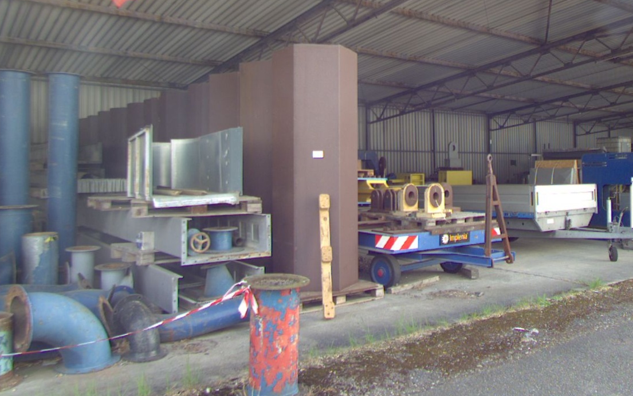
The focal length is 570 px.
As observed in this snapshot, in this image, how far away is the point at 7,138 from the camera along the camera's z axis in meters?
6.63

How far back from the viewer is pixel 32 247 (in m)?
6.00

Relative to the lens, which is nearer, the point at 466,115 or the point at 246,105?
the point at 246,105

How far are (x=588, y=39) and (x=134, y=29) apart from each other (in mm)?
12563

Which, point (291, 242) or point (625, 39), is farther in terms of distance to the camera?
point (625, 39)

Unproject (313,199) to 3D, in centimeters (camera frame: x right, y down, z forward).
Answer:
(-2, 1, 596)

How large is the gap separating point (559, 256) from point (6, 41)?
12.7 meters

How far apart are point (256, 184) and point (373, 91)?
15.4 m

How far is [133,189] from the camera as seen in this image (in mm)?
6723

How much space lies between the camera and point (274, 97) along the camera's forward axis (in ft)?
20.5

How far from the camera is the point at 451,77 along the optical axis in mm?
18723

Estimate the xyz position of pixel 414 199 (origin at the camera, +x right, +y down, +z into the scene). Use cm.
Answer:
(129, 2, 736)

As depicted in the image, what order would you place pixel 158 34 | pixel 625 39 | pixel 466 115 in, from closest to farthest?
pixel 158 34, pixel 625 39, pixel 466 115

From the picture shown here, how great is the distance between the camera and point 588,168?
36.5ft

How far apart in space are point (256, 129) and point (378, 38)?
9.13m

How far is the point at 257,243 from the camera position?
22.3ft

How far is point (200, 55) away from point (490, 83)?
36.9 feet

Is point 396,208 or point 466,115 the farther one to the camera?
point 466,115

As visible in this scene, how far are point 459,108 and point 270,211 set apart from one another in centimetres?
2076

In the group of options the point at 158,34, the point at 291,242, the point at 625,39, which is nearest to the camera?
the point at 291,242

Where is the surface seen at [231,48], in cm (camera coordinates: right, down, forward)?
(-224, -386, 1525)

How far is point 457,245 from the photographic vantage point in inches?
284

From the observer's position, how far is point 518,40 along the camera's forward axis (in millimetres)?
15814
